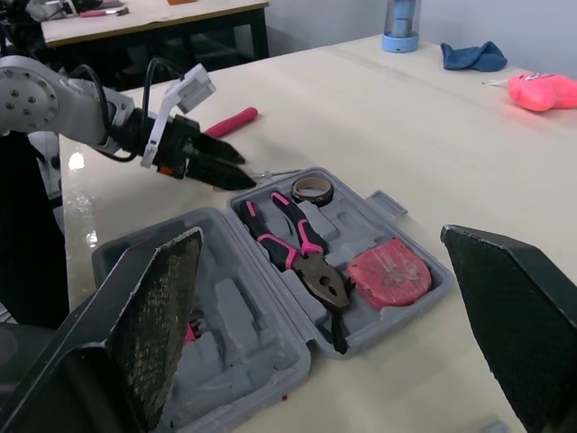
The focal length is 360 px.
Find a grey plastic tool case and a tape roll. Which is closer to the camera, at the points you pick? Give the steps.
Grey plastic tool case: at (249, 358), depth ~ 23.9 cm
Tape roll: at (315, 189), depth ~ 37.0 cm
Depths: 23.9 < 37.0
Closer to the camera: grey plastic tool case
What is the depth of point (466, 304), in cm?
9.1
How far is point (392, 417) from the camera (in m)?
0.211
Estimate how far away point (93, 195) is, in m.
0.419
